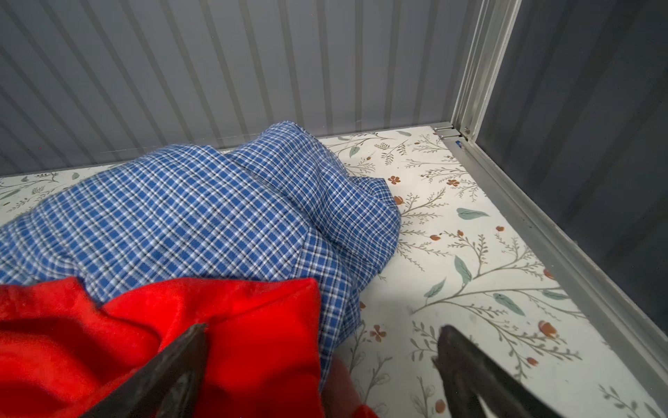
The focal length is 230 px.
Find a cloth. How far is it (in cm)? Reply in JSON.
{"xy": [263, 212], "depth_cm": 13.4}
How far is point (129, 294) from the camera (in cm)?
10.5
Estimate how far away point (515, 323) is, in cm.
18.6
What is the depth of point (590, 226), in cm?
25.9
